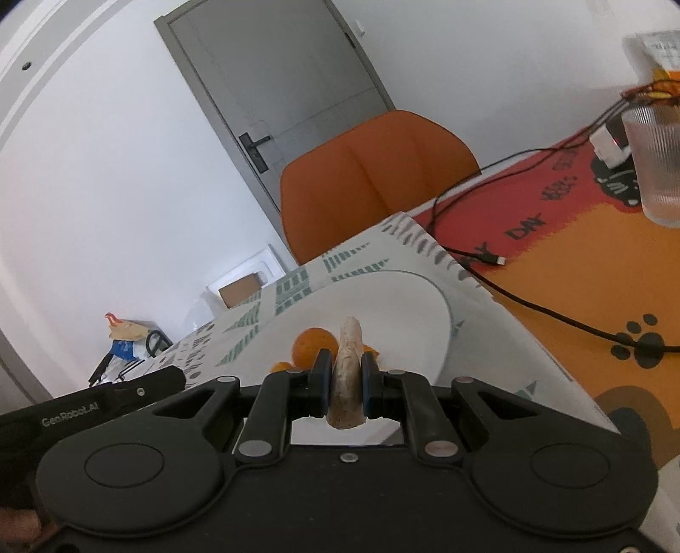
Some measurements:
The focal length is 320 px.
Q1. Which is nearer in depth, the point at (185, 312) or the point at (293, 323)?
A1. The point at (293, 323), it seems.

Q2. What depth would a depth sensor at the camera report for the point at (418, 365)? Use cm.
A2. Close to 19.2 cm.

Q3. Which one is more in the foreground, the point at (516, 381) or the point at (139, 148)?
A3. The point at (516, 381), I think.

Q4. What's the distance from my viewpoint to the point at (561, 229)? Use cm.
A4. It's 26.8 cm away.

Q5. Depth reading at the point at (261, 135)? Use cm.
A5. 147.0 cm.

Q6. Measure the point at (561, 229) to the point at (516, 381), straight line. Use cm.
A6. 19.2 cm

